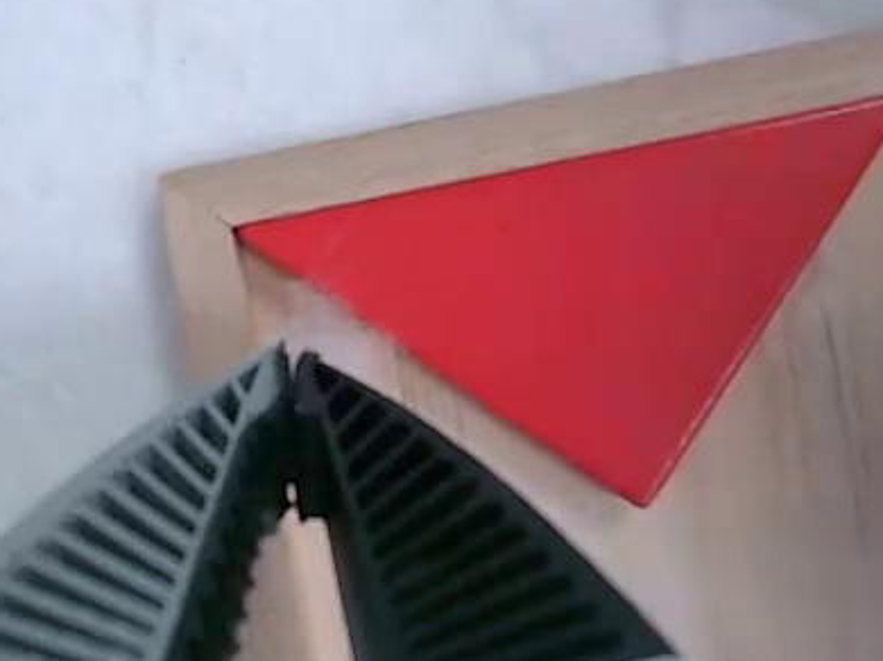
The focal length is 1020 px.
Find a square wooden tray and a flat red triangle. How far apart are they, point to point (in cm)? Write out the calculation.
Square wooden tray: at (530, 123), depth ≈ 14.8 cm
Flat red triangle: at (598, 293), depth ≈ 14.5 cm
Difference across the image ≈ 2.6 cm
Depth difference = 14.8 - 14.5 = 0.3 cm
Distance = √(difference across the image² + depth difference²) = √(2.6² + 0.3²) = 2.6 cm
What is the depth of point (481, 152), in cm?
14.8
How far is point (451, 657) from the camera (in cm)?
8.4
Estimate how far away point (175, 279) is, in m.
0.156
